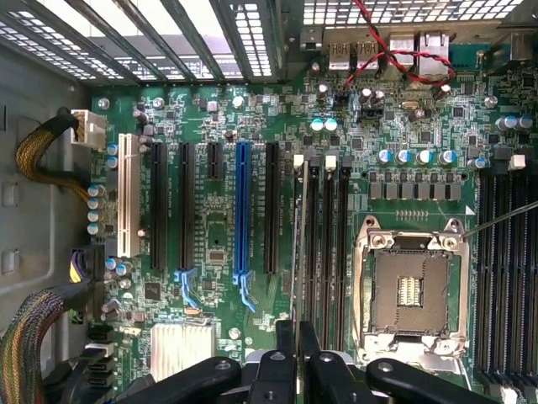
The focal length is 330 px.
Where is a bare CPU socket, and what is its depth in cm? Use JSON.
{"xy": [412, 286], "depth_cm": 22.6}
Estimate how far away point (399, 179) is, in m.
0.226
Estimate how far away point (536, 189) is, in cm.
21.7
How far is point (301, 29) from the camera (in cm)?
19.8
